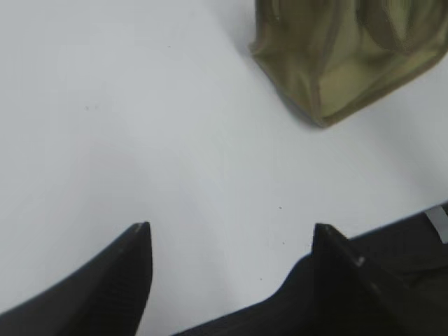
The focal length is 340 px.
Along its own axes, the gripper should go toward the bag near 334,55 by ten centimetres to the right and five centimetres up.
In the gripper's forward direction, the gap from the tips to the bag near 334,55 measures twenty-four centimetres.
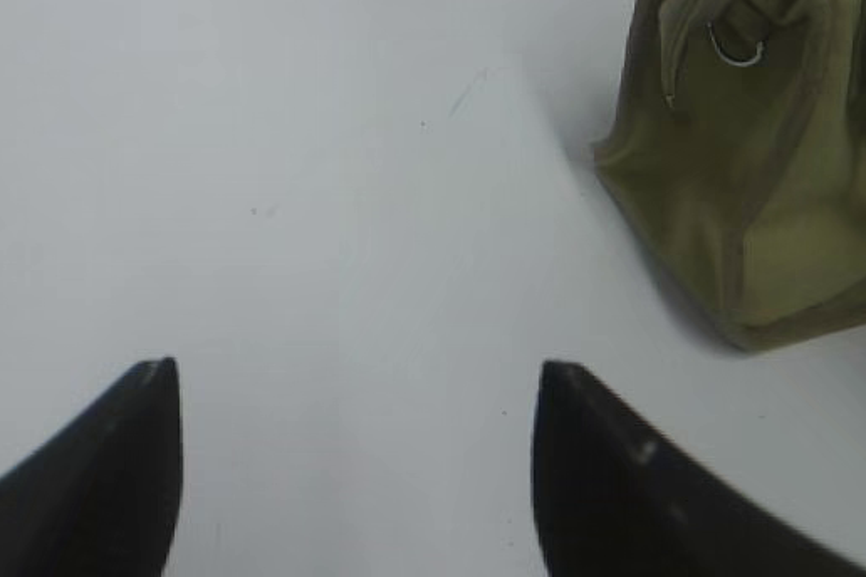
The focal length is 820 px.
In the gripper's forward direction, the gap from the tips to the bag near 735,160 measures twenty-eight centimetres.
